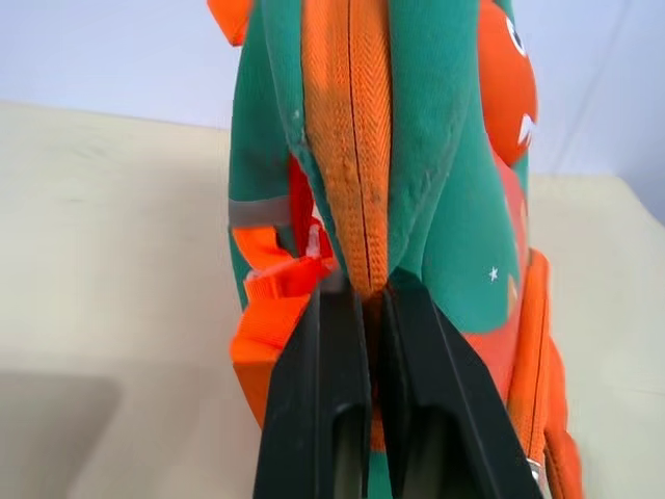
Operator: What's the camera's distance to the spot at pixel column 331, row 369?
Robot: 63 mm
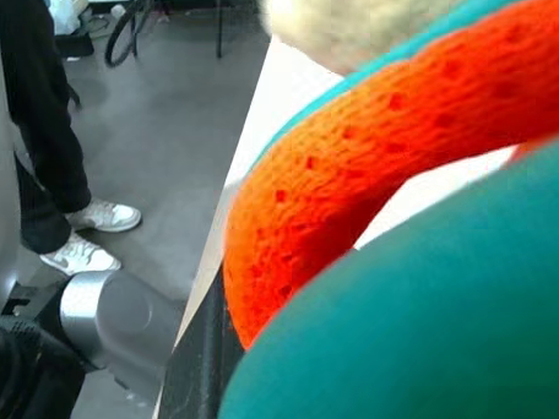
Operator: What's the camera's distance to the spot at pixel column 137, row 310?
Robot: 418 mm
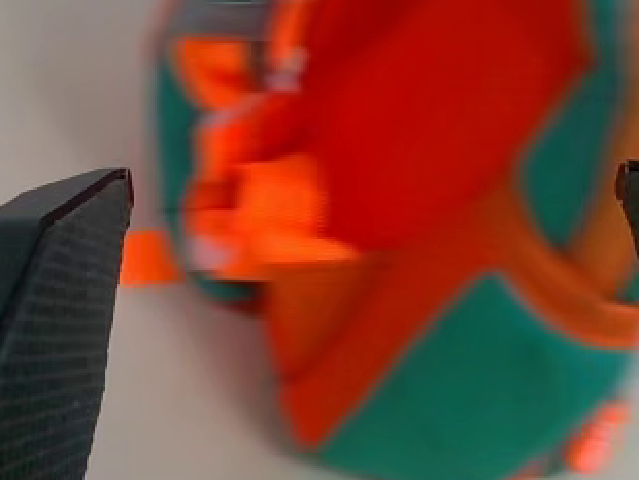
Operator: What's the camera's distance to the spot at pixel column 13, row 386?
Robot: 66 mm
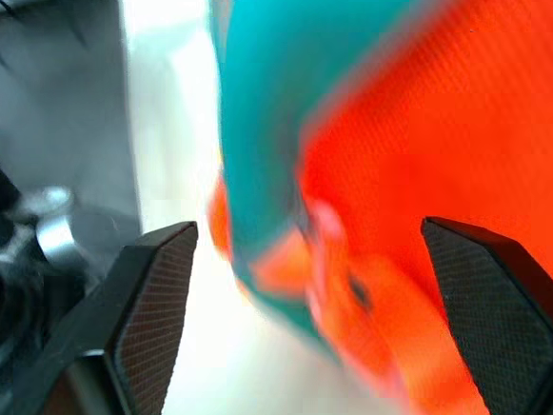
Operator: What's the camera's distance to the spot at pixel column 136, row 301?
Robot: 66 mm
